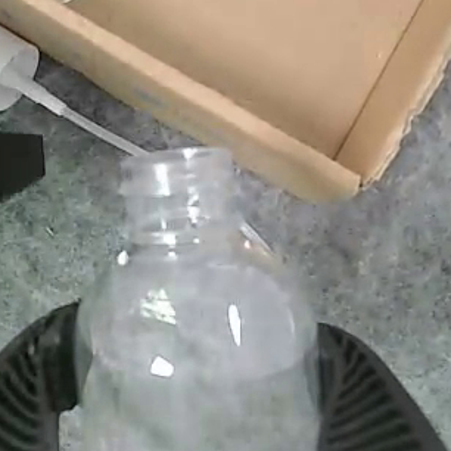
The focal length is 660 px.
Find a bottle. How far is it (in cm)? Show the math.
Pixel: (196, 335)
Opposite edges: (78, 365), (316, 365)
Size in the image = 316 - 78 = 238 px
Physical size ~ 4.3 cm
Distance from the camera = focal length * physical size / size in the image = 660 * 4.3 / 238 = 11.9 cm
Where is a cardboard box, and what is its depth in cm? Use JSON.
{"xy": [282, 15], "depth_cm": 23.1}
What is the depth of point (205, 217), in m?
0.114
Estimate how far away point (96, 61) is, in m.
0.183
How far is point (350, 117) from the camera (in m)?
0.227
